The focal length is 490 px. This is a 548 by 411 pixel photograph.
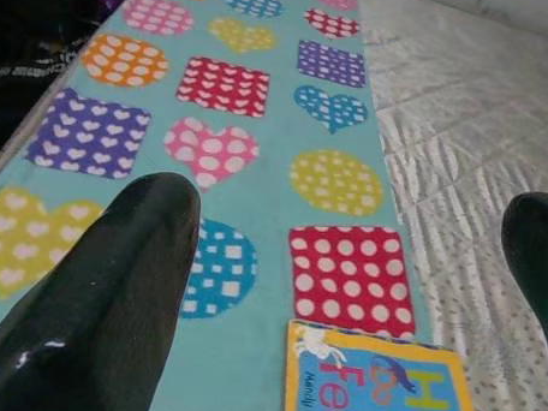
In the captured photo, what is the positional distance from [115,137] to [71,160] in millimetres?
65

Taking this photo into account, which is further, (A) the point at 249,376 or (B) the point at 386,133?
(B) the point at 386,133

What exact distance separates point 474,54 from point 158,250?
1242mm

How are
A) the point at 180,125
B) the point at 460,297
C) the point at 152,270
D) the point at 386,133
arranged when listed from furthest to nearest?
the point at 386,133
the point at 180,125
the point at 460,297
the point at 152,270

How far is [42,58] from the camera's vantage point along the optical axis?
1.139 m

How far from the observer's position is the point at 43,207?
529mm

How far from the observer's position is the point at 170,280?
0.087 m

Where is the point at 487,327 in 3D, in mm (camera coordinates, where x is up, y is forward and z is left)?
(-139, 545, -243)

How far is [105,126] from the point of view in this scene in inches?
25.07

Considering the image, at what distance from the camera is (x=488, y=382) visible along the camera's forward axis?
49.4cm

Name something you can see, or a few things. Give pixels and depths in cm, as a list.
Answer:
- book (371,401): 44.0 cm

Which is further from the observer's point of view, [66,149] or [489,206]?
[489,206]

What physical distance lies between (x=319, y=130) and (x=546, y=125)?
1.780 feet

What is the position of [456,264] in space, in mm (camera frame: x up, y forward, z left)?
(-76, 605, -230)

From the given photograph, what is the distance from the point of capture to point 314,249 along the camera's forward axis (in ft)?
1.855

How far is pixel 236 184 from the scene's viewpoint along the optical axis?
2.020 ft

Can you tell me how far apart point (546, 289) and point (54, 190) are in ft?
1.780

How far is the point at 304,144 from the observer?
707mm
